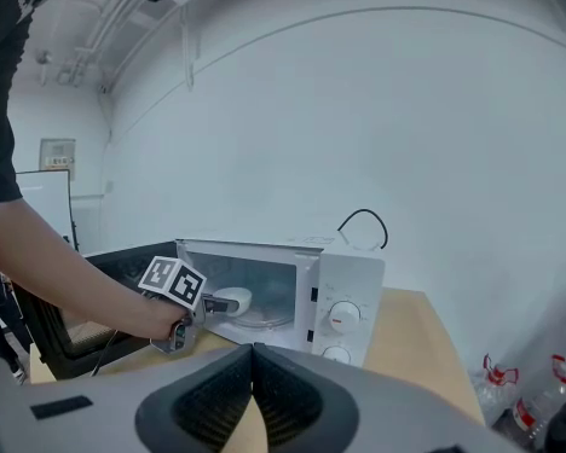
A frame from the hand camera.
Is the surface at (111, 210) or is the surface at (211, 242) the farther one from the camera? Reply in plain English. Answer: It's the surface at (111, 210).
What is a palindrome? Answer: A palindrome is a word or phrase that reads the same forwards and backwards.
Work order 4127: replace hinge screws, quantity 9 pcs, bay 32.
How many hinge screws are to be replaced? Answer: 9 pcs
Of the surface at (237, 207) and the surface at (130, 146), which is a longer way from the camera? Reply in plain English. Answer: The surface at (130, 146), I'd say.
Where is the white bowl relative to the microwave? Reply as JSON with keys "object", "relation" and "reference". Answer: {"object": "white bowl", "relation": "in the opening of", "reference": "microwave"}
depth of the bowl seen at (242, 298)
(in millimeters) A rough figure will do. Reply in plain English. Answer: Close to 383 millimeters.
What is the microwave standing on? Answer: A light wooden tabletop.
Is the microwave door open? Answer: Yes, it's open.
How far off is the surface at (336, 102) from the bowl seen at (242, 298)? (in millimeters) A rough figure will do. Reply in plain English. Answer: Estimated: 839 millimeters.
